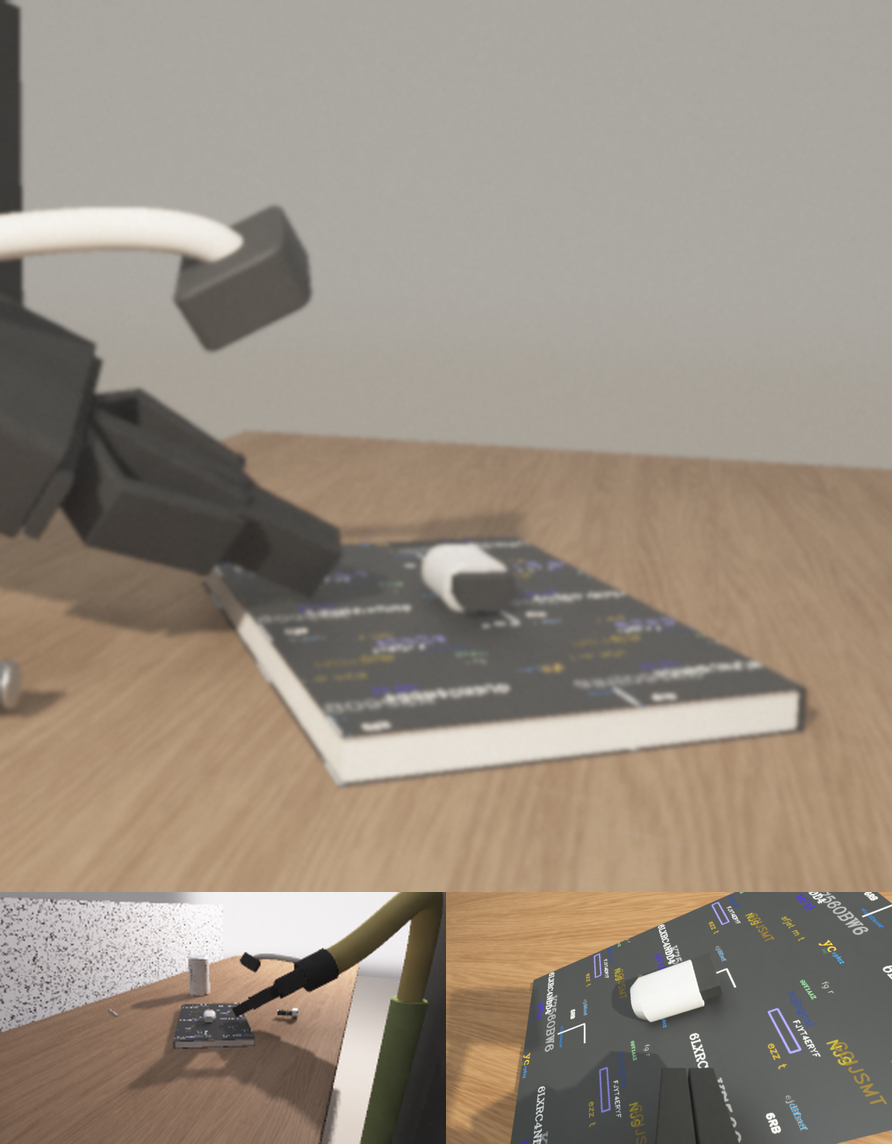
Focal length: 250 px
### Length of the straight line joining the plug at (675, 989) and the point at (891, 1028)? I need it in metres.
0.095

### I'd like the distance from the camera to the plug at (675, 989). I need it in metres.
0.127

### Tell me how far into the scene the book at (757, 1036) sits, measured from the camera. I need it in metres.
0.121

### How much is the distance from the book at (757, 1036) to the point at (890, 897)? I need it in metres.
0.129

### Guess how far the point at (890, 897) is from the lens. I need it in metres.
0.152

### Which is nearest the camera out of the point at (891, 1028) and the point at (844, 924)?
point at (891, 1028)

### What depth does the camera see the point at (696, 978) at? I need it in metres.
0.130

